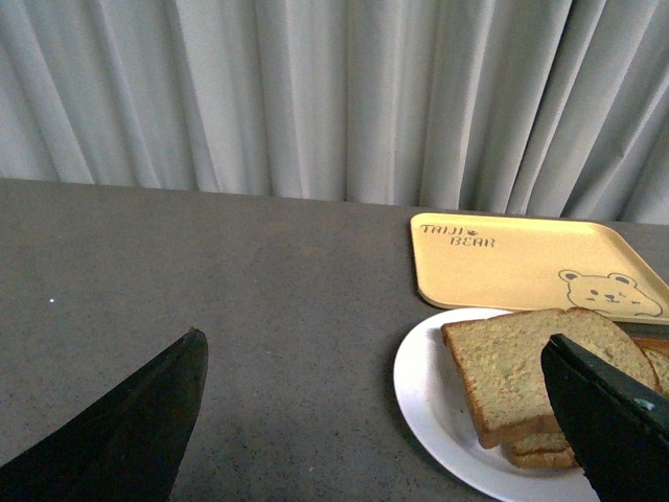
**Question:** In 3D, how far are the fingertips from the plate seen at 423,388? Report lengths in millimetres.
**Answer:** Estimated at 283 millimetres.

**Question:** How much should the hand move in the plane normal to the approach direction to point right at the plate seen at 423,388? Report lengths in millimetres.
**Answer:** The gripper should go 69 millimetres to the right and 209 millimetres down.

